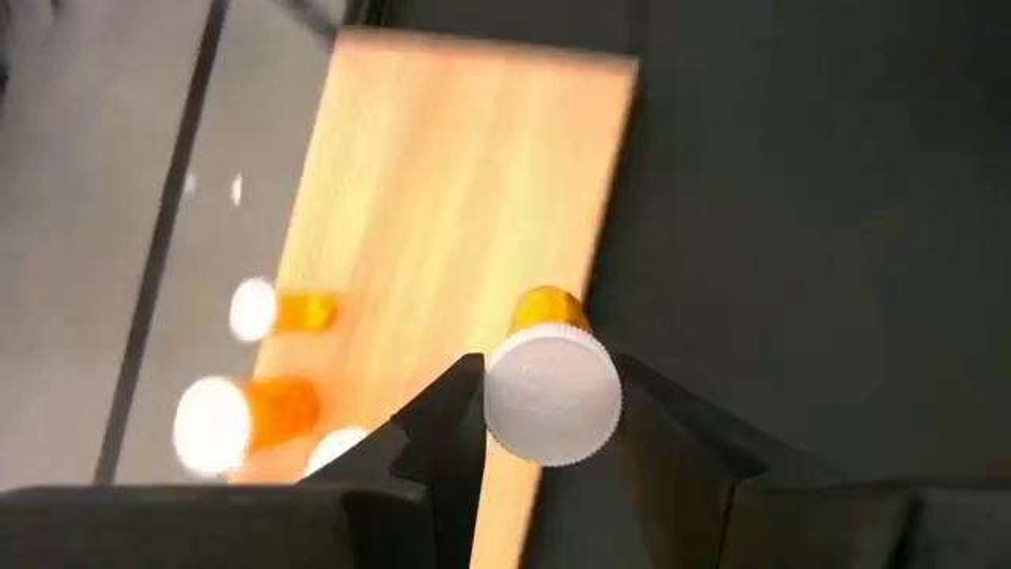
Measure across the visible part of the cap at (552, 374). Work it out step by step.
True size ≈ 2.7 cm
Edge pixels: (552, 324), (552, 465)
Apparent size = 465 − 324 = 141 px
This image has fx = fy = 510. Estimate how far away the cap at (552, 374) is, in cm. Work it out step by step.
Distance from the camera = focal length × true size / apparent size = 510 × 2.7 / 141 = 9.8 cm
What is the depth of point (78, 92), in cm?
166.5
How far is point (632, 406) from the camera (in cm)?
9.8
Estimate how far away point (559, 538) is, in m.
0.32
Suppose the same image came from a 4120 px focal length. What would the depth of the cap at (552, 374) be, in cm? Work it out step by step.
Distance from the camera = focal length × true size / apparent size = 4120 × 2.7 / 141 = 78.9 cm
